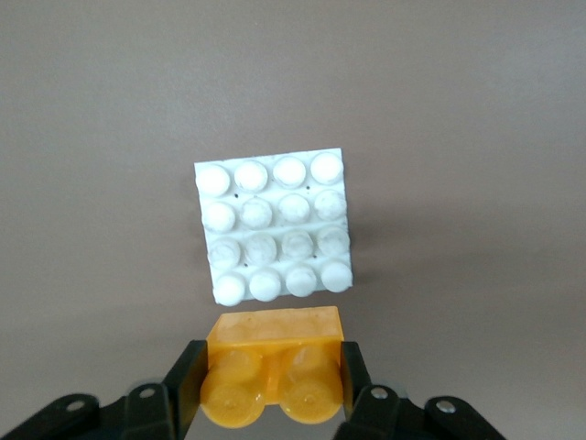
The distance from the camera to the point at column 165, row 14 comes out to 0.284 m.
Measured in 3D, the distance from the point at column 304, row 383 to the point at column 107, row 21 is 0.308 m.
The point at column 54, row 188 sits 0.301 m from the camera.
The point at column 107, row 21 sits 0.282 m from the camera.
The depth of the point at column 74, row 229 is 0.308 m.
